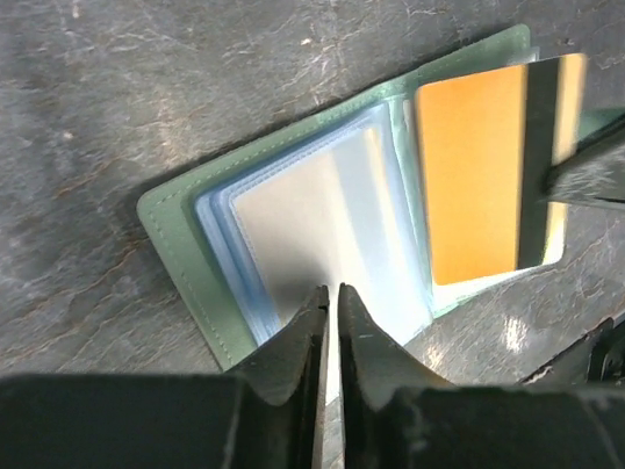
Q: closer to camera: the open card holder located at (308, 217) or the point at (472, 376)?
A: The open card holder located at (308, 217).
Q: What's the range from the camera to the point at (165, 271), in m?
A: 0.13 meters.
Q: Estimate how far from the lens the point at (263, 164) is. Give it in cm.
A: 14 centimeters.
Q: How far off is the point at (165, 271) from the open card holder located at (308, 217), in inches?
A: 2 inches.
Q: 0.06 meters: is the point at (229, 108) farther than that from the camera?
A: Yes.
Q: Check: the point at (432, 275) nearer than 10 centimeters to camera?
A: No.
